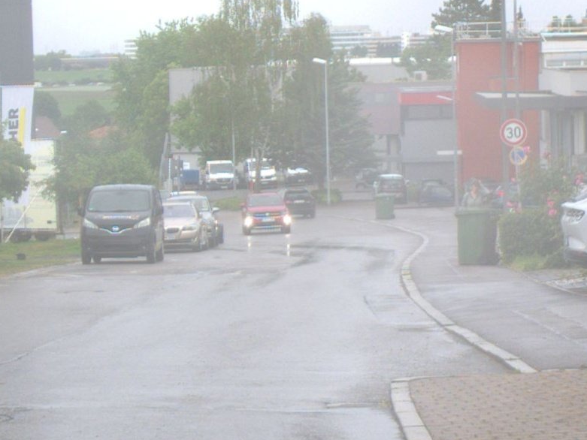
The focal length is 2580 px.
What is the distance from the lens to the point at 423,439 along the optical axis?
16.4 meters

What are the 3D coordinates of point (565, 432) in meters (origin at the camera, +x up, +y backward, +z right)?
(-1.32, -16.12, 1.69)

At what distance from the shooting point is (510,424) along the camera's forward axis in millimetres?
17044

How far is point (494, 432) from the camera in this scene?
1641 centimetres

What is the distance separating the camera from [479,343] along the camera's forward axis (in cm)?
2652

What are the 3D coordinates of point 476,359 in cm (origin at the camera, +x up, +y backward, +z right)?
(-128, -2389, 169)

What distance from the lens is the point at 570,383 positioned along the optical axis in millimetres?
19956

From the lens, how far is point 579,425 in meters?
16.5

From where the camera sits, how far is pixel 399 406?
769 inches

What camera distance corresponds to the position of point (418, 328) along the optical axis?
29.0 metres

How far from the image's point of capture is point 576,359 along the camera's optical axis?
23.2 metres
